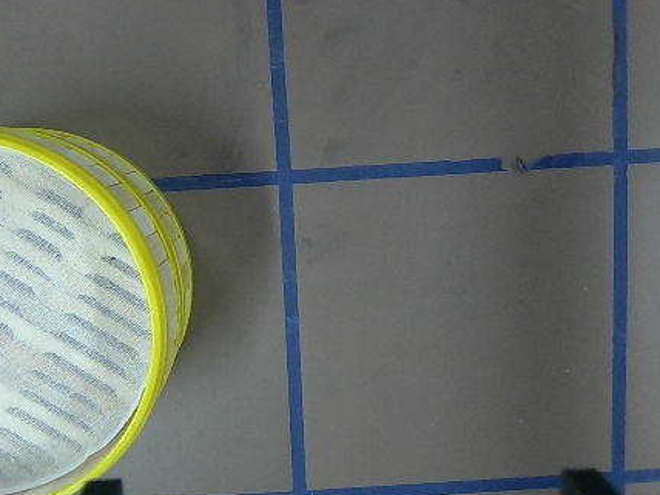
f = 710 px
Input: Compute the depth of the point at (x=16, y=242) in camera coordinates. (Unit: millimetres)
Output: 412 mm
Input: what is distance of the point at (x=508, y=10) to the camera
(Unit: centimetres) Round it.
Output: 49 cm
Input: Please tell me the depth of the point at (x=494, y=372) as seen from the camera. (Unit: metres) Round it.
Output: 0.54 m
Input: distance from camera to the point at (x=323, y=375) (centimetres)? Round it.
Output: 53 cm
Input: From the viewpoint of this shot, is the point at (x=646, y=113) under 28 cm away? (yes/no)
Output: no
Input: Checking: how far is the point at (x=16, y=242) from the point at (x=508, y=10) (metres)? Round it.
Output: 0.36 m
